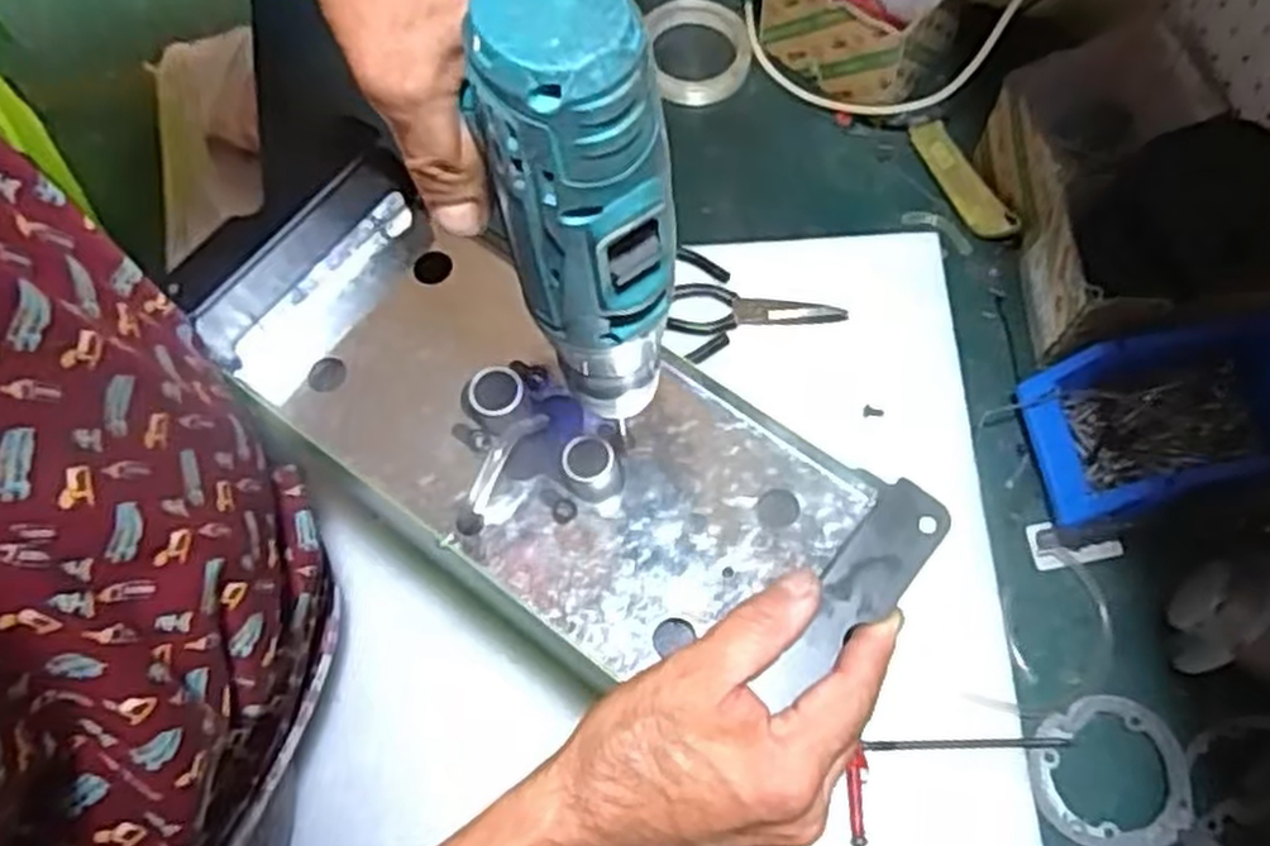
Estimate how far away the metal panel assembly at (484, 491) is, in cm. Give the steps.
Edges: (232, 274), (842, 642)
Real size ≈ 33.3 cm
Size in pixels = √((842 - 232)² + (642 - 274)²) = 712 px
Focal length ≈ 950 px
Distance = focal length × real size / size in pixels = 950 × 33.3 / 712 = 44.4 cm
